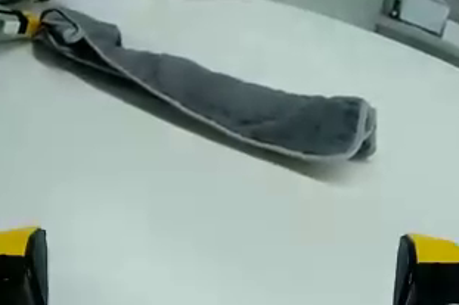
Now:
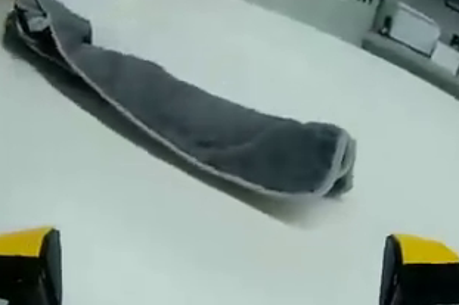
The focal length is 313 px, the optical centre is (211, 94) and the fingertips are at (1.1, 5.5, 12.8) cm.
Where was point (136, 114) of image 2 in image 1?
[183, 103]
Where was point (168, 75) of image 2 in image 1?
[202, 68]
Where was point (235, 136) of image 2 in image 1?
[270, 113]
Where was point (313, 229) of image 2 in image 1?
[346, 186]
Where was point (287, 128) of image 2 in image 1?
[314, 103]
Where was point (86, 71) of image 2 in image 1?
[132, 72]
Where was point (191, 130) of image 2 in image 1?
[231, 112]
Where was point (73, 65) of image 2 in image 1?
[120, 68]
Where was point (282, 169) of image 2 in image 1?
[314, 136]
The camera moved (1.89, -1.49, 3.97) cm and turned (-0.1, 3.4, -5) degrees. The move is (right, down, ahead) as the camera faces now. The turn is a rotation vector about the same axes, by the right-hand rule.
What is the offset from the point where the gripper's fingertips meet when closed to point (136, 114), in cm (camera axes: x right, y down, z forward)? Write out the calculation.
In image 1: (183, 103)
Lens distortion: small
Without the rotation = (183, 103) rotated by (0.1, -3.4, 5) degrees = (164, 99)
Parallax in x = 164 - 136 = 28 px
Pixels from centre = 164 - 211 = -47 px
Depth = (focal length * move right - pixels from centre * move ahead) / parallax = (313 * 1.89 - (-47) * 3.97) / 28 = (591.57 - (-186.59)) / 28 = 778.16 / 28 = 27.8 cm
Right of the camera = (x - centre x) * depth / focal length = (136 - 211) * 27.8 / 313 = -6.7 cm
Down from the camera = (y - centre y) * depth / focal length = (114 - 94) * 27.8 / 313 = 1.8 cm
From the fingertips = (right, down, depth) - fingertips = (-6.7, 1.8, 27.8) - (1.1, 5.5, 12.8) = (-7.8, -3.7, 15.0) cm
Between the fingers? no
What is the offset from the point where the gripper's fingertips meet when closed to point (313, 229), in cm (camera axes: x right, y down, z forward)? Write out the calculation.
In image 1: (346, 186)
Lens distortion: too large to triangulate
Depth by eye ≈ 23.4 cm
Right of the camera ≈ 8.5 cm
Down from the camera ≈ 11.3 cm
From the fingertips = (right, down, depth) - fingertips = (8.5, 11.3, 23.4) - (1.1, 5.5, 12.8) = (7.4, 5.8, 10.6) cm
Between the fingers? no
